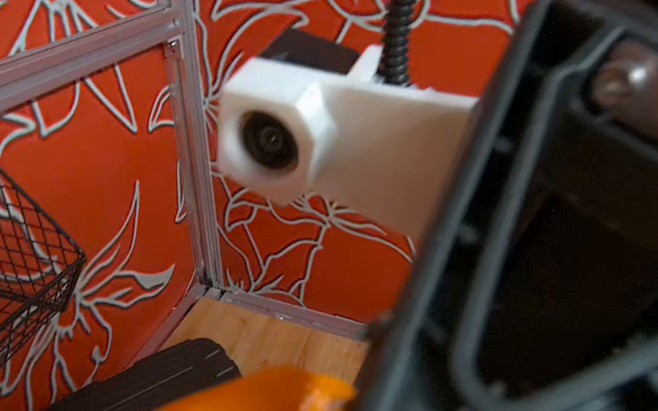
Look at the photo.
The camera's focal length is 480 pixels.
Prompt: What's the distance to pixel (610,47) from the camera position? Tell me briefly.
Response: The z-distance from the camera to pixel (610,47) is 8.1 centimetres.

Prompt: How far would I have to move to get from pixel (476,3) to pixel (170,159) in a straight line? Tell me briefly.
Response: Straight-line distance, pixel (476,3) to pixel (170,159): 44.2 centimetres.

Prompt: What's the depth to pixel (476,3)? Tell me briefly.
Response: From where the picture was taken, pixel (476,3) is about 54.1 centimetres away.

